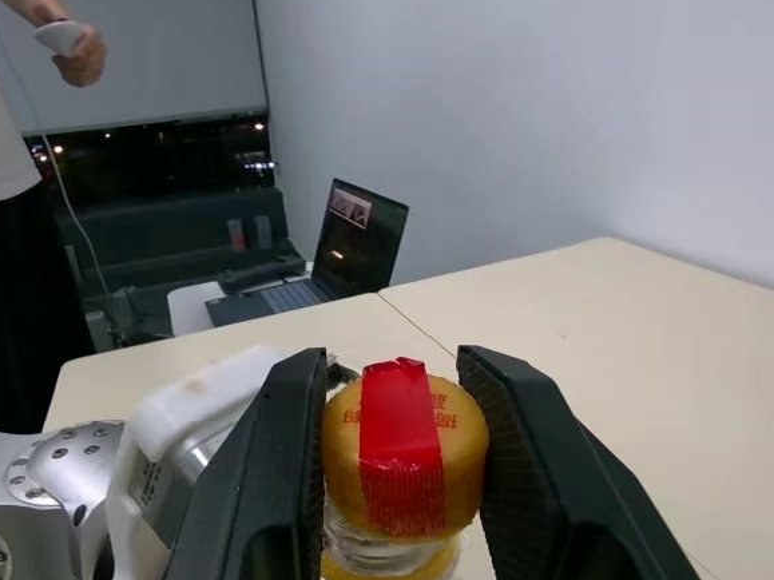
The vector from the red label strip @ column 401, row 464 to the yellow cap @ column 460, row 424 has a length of 0.5 in.
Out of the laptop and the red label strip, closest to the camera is the red label strip.
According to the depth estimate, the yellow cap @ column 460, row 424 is 3.1 in from the camera.
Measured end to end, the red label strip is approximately 1.1 in.
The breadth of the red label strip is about 0.4 in.
